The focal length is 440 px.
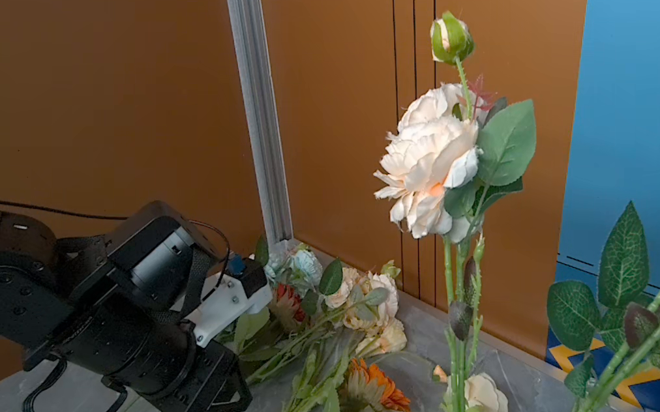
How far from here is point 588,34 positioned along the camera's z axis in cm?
42.6

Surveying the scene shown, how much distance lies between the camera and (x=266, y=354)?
2.192 ft

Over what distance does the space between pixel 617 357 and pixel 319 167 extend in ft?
2.344

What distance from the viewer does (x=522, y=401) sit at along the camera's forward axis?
531mm

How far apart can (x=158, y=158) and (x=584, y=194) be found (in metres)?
0.693

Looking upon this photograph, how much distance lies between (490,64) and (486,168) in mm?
338

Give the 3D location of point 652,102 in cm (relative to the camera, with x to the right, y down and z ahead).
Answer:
(33.9, -10.2, 39.7)

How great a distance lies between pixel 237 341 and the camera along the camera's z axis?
703 millimetres

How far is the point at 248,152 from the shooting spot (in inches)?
37.38

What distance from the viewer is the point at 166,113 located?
830 mm

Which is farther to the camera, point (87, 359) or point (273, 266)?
point (273, 266)

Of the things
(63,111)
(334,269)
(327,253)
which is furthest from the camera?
(327,253)

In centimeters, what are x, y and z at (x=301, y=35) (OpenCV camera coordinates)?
(-4.1, -27.5, 78.5)

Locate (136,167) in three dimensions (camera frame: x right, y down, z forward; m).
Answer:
(-0.305, -0.060, 0.824)

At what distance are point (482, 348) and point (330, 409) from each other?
0.257m

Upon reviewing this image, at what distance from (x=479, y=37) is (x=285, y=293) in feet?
1.442

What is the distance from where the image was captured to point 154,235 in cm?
39.4

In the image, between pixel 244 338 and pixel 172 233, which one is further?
pixel 244 338

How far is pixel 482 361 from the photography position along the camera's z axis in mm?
602

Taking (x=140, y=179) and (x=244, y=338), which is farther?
(x=140, y=179)

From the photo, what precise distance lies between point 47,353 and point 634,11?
1.914 feet

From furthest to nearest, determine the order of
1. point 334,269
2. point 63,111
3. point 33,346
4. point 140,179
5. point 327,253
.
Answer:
point 327,253
point 140,179
point 63,111
point 334,269
point 33,346

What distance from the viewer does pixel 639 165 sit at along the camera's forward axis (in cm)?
42.7
